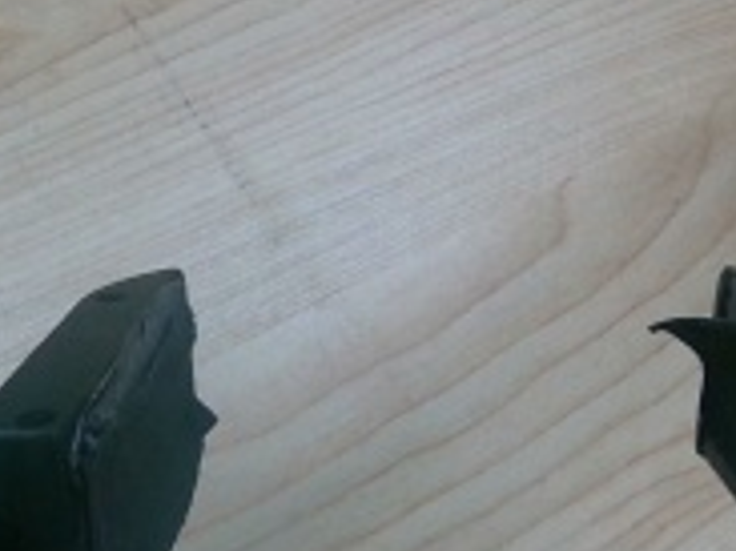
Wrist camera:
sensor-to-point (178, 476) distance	3.8 inches
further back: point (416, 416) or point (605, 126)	point (605, 126)
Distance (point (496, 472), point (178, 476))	3.9 inches
